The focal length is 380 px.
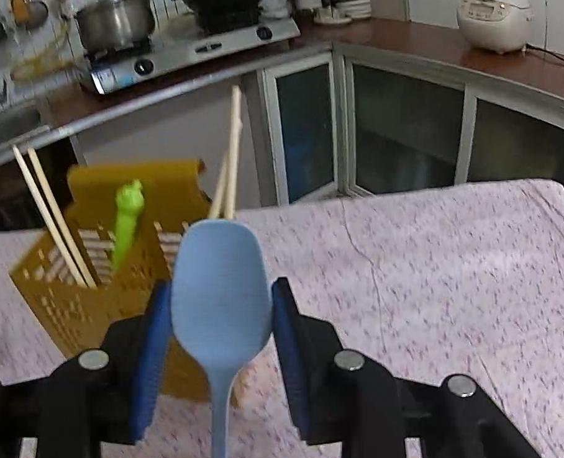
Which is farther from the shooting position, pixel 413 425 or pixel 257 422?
pixel 257 422

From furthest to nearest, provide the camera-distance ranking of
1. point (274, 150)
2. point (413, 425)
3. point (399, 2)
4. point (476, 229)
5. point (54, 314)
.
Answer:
point (399, 2), point (274, 150), point (476, 229), point (54, 314), point (413, 425)

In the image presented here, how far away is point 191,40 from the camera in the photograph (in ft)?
3.412

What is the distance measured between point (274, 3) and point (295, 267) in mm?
1375

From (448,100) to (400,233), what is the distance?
2.564 ft

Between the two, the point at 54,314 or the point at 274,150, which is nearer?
the point at 54,314

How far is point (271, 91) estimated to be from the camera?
1.162m

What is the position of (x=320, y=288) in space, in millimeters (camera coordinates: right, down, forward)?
(38, 58, 365)

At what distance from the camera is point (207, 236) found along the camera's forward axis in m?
0.129

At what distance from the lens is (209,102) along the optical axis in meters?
1.115

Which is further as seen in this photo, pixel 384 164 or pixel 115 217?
pixel 384 164

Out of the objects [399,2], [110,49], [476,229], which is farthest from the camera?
[399,2]

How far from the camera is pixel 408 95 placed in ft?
3.692

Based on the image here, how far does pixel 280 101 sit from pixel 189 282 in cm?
116.9

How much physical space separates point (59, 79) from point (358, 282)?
4.488 ft

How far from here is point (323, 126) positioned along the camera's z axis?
4.551 ft

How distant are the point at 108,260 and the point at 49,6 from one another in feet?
4.265

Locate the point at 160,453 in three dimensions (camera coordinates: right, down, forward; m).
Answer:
(-0.082, 0.172, 0.241)

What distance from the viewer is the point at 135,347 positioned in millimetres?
80

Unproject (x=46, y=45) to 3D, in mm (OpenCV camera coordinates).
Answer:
(-849, -668, 1089)

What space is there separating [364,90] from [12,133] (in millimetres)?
1153

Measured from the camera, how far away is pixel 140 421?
6.5 centimetres

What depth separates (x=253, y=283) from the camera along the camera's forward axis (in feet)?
0.406
